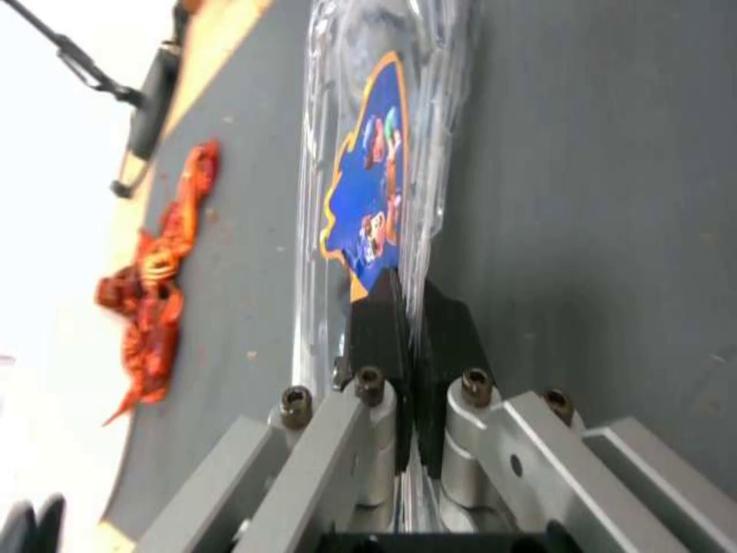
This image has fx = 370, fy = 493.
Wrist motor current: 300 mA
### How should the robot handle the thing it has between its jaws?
Grip it gently, because the clear plastic looks thin and could be crushed.

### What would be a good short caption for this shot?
Gripper holding labelled clear plastic

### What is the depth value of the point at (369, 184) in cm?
16.4 centimetres or so.

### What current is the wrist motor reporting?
The wrist motor is reporting 300 mA.

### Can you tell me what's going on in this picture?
A metal gripper with black fingertips pinches a clear plastic item with a blue and orange cartoon label above a dark grey surface, with a crinkled shiny orange-red item lying to the left.

